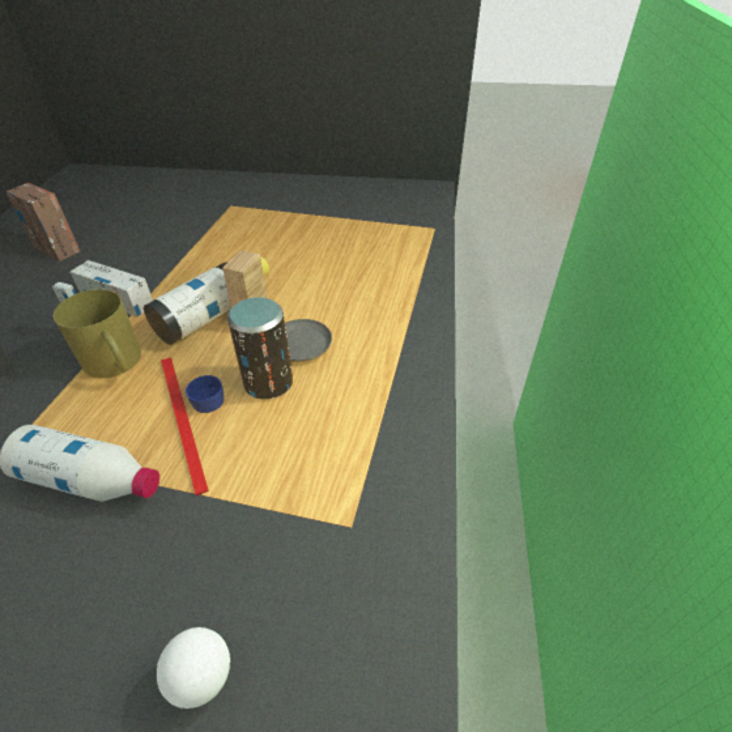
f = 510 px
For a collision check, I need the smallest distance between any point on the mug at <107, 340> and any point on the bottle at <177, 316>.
27 millimetres

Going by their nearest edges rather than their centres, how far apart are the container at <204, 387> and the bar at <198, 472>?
8 millimetres

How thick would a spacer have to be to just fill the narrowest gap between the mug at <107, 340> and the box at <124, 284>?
53 millimetres

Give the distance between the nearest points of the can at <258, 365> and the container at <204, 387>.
26 millimetres

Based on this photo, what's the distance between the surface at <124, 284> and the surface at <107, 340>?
167 millimetres

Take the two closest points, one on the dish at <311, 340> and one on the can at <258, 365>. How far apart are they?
8 millimetres

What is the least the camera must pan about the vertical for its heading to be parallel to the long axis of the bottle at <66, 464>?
74°

